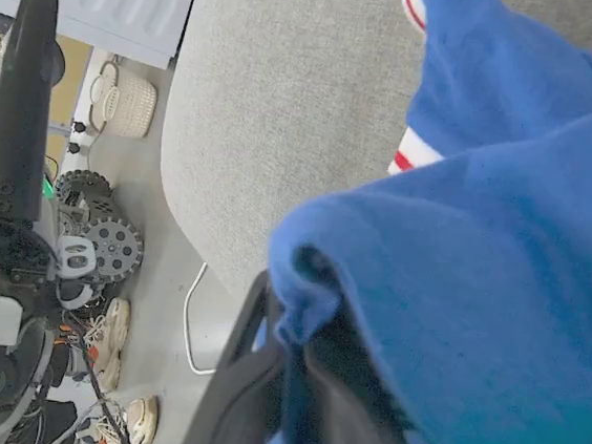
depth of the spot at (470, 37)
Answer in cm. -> It's roughly 15.2 centimetres from the lens.
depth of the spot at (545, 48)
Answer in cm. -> It's roughly 14.2 centimetres from the lens.
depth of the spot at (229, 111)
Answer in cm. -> It's roughly 37.1 centimetres from the lens.
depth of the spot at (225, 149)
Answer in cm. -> It's roughly 37.1 centimetres from the lens.
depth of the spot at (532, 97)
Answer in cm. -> It's roughly 14.0 centimetres from the lens.
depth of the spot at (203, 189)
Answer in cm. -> It's roughly 39.8 centimetres from the lens.
